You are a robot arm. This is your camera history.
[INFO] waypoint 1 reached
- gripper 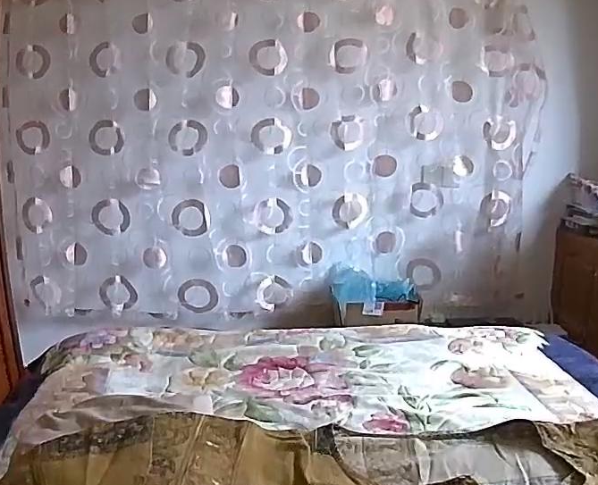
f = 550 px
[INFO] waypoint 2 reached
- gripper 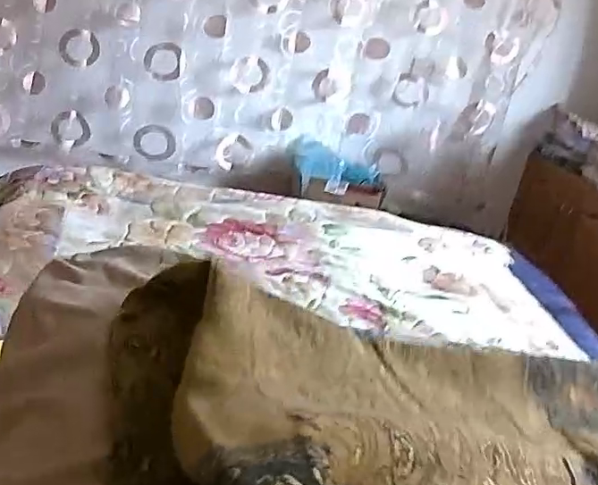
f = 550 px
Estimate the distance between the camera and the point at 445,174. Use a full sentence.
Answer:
Looking through the camera, the point at 445,174 is about 2.20 m away.
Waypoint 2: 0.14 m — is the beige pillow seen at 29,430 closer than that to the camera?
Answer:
no
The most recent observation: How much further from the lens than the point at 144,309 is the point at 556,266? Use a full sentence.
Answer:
The depth of the point at 556,266 exceeds that of the point at 144,309 by 1.71 m.
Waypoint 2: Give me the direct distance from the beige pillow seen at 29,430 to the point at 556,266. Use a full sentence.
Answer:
Between the beige pillow seen at 29,430 and the point at 556,266, the distance is 2.11 m.
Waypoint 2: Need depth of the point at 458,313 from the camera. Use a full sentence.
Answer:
The distance from the camera to the point at 458,313 is 1.07 m.
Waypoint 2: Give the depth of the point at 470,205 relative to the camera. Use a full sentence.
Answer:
The point at 470,205 appears at a camera distance of 2.28 m.
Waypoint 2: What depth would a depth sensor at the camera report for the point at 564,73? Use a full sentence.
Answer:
The camera sees the point at 564,73 at a depth of 2.11 m.
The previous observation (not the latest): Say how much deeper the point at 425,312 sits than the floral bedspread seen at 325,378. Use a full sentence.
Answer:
The extra depth of the point at 425,312 over the floral bedspread seen at 325,378 is 1.01 m.
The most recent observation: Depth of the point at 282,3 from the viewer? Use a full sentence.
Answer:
The distance between the lens and the point at 282,3 is 1.85 m.
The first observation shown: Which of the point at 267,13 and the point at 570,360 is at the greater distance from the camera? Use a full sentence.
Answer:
Depth comparison of the point at 267,13 and the point at 570,360: the farther is the point at 267,13.
